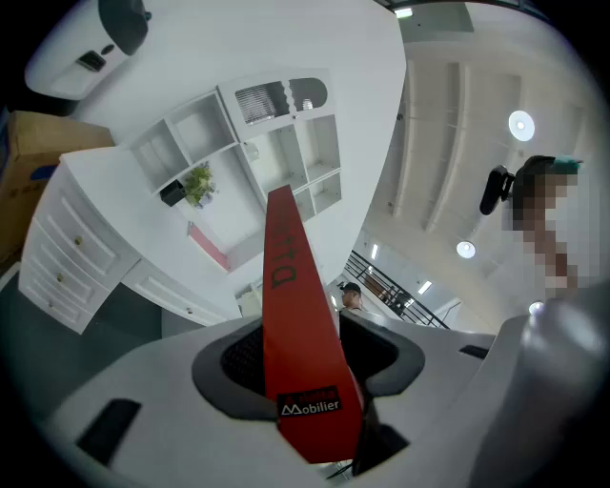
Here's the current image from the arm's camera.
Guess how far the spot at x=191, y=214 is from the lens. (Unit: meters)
About 0.784 m.
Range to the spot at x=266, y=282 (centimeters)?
About 10.9 cm.
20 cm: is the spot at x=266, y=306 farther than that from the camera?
No.
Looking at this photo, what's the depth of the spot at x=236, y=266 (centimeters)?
About 98.5 cm.
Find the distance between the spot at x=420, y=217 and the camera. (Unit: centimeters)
About 479.6 cm.
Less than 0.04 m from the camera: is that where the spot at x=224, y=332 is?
No.
